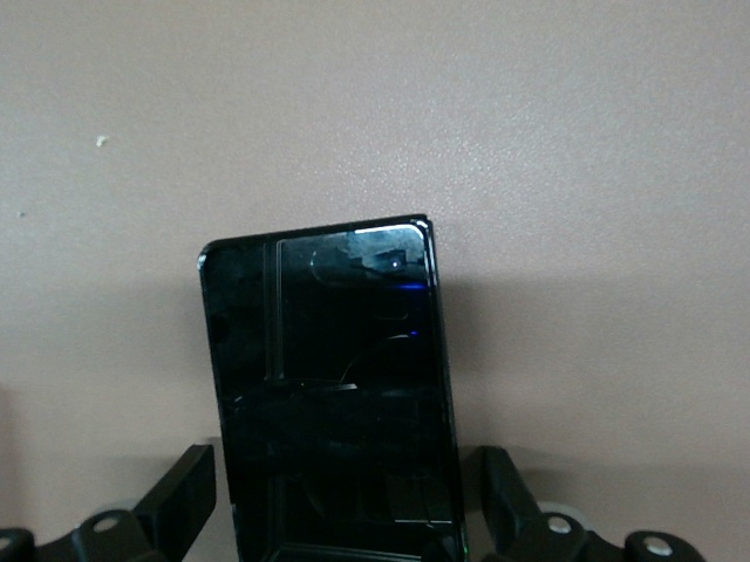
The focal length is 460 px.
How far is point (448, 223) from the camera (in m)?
0.137
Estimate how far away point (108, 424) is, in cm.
15.1
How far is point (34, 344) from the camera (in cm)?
15.1
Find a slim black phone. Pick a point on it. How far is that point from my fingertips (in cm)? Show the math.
Where the fingertips would meet: pixel (350, 457), depth: about 16.4 cm
Slim black phone: pixel (326, 340), depth: about 12.5 cm
Forward = object depth - fingertip depth = 12.5 - 16.4 = -3.9 cm
Right of the fingertips: about -0.4 cm
Down from the fingertips: about -4.7 cm
Straight-line distance = sqrt(forward^2 + right^2 + down^2) = sqrt((-3.9)^2 + (-0.4)^2 + (-4.7)^2) = 6.1 cm
